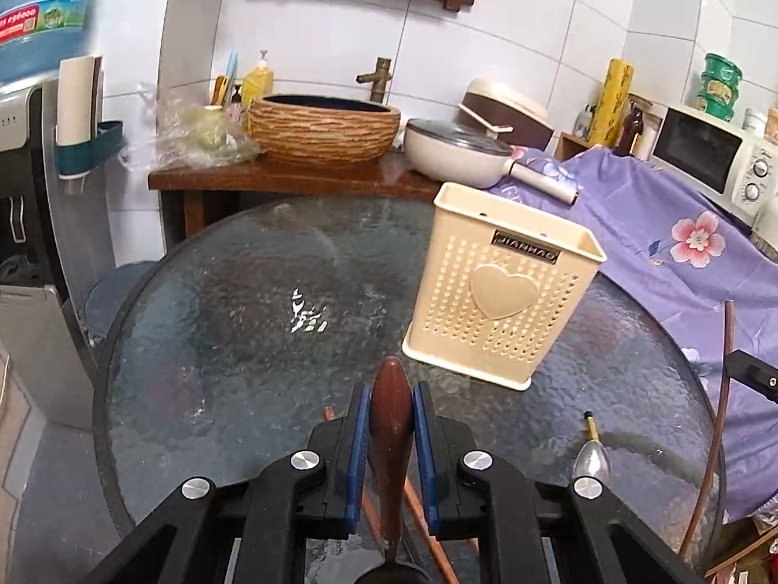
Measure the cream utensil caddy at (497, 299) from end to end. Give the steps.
Actual span ~ 16.9 cm
Endpoints: (473, 377), (527, 207)
Span in the image = sqrt((527 - 473)**2 + (377 - 207)**2) = 178 px
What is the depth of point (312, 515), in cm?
6.4
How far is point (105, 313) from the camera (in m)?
0.613
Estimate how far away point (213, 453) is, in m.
0.224
